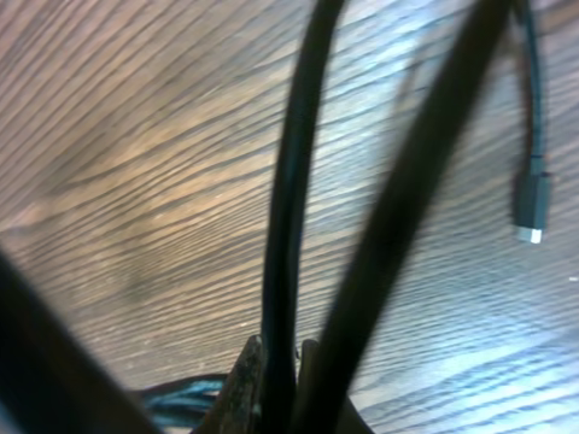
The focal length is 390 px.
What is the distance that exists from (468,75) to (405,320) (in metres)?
0.112

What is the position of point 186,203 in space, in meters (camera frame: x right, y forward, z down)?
(-0.055, 0.212, -0.007)

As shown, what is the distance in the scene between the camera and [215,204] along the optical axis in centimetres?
20.6

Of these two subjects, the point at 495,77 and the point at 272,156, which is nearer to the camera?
the point at 495,77

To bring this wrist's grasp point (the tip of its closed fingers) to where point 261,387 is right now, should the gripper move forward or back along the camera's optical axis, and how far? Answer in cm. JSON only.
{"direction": "back", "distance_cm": 2.6}

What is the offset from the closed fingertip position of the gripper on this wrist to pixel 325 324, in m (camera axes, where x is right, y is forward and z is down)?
(0.017, 0.106, 0.021)

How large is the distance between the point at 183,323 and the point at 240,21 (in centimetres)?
16.7

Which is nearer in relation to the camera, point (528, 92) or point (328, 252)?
point (528, 92)

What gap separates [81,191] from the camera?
0.234 meters

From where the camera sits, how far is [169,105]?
0.202 meters

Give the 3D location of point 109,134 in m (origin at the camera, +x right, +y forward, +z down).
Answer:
(-0.100, 0.218, -0.046)

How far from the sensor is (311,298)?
20.0 cm

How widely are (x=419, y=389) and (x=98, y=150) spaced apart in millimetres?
215

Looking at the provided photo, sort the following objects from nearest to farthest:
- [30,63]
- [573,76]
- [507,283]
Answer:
[573,76], [507,283], [30,63]

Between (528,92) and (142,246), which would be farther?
(142,246)

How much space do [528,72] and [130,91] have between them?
7.36 inches

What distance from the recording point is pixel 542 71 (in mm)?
147

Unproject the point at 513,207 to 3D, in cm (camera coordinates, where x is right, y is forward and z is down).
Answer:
(9.4, 16.1, -0.4)

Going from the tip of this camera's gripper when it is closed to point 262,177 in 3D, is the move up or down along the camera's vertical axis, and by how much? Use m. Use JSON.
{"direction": "up", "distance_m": 0.054}

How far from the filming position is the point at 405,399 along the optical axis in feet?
0.643

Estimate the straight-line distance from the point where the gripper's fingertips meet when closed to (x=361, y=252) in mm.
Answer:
99

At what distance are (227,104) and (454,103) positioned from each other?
4.09 inches

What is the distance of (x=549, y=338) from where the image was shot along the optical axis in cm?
16.7

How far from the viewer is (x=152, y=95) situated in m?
0.204

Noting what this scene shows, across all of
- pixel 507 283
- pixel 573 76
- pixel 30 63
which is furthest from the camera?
pixel 30 63

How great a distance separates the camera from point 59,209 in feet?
0.797

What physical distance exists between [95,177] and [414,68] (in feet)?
0.597
